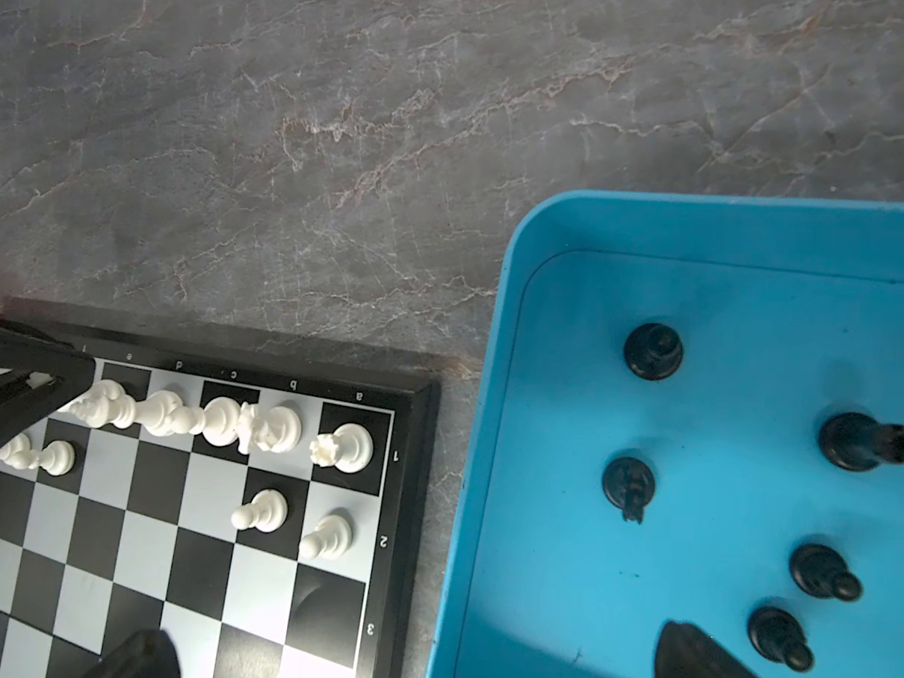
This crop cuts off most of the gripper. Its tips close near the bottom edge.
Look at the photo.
Lateral shift needed to align the end effector with the black-and-silver checked board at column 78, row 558? left 0.160 meters
